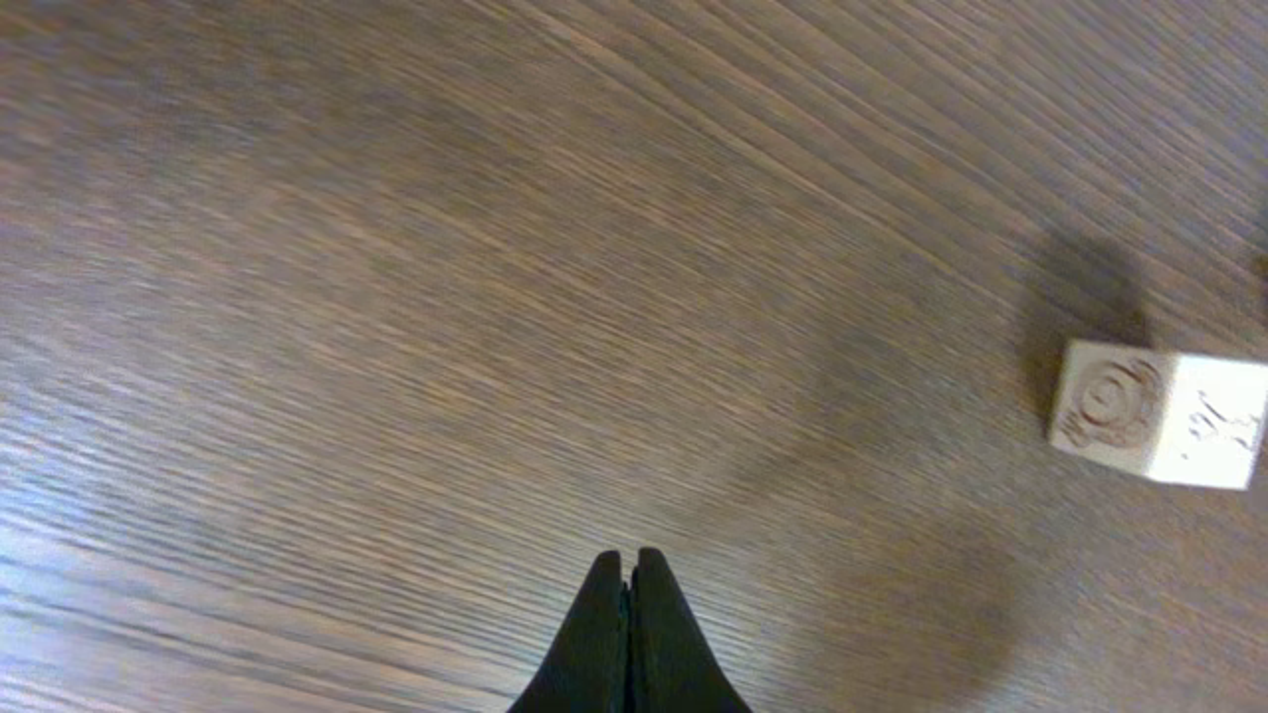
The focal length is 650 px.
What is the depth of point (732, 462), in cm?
16.4
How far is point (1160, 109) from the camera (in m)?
0.172
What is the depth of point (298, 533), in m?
0.147
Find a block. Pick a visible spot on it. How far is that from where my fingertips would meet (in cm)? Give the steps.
Where the fingertips would meet: at (629, 585), depth: about 9.5 cm
Block: at (1160, 414), depth: about 15.0 cm
Forward = object depth - fingertip depth = 15.0 - 9.5 = 5.5 cm
Right of the fingertips: about 12.5 cm
Down from the fingertips: about -2.0 cm
Total distance = sqrt(forward^2 + right^2 + down^2) = sqrt(5.5^2 + 12.5^2 + (-2.0)^2) = 13.8 cm
